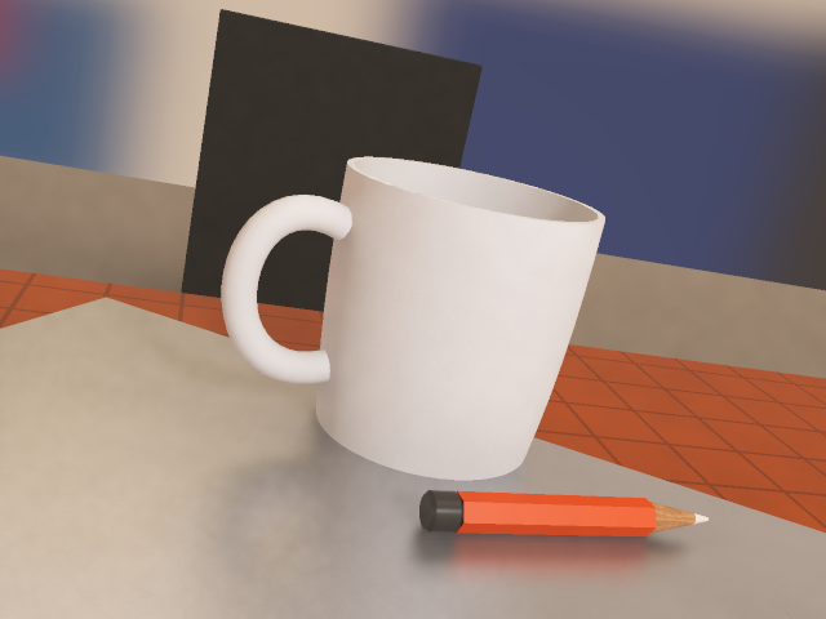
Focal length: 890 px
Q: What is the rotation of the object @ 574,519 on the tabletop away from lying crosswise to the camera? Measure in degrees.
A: 17°
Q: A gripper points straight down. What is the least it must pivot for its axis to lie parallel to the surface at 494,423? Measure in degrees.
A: 6°
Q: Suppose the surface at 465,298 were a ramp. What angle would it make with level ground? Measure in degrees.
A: 88°
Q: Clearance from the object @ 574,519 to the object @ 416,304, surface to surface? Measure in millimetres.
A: 20 mm
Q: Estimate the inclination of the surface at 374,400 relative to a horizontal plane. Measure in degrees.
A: 84°
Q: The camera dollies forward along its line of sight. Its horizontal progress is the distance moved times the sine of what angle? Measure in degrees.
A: 74°
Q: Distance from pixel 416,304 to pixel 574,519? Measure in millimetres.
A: 71 mm
